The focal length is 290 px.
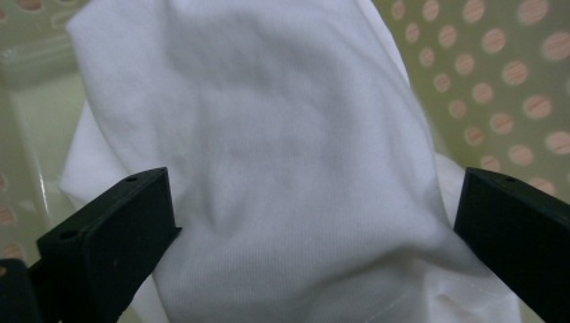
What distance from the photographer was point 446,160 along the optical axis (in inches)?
6.03

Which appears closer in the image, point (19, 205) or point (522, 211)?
point (522, 211)

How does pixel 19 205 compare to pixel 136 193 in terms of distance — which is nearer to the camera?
pixel 136 193

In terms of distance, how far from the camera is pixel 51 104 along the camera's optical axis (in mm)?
140

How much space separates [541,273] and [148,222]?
9.4 cm

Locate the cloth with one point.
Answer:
[269,168]

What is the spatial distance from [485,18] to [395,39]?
0.051m

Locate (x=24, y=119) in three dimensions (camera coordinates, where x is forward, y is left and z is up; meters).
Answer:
(0.137, 0.124, 0.020)

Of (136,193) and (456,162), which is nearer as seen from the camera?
(136,193)

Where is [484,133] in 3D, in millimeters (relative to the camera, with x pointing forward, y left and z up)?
(132, -91, 13)

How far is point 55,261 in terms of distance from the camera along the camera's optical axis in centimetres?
5.5

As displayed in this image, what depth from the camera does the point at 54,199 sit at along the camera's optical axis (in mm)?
131

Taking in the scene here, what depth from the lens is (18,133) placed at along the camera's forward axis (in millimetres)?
133

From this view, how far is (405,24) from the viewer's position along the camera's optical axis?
15.1cm

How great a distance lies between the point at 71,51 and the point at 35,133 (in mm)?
44

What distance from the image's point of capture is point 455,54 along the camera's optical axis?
13.1cm

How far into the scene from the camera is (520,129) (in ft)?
0.384

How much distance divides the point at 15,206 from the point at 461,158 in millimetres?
202
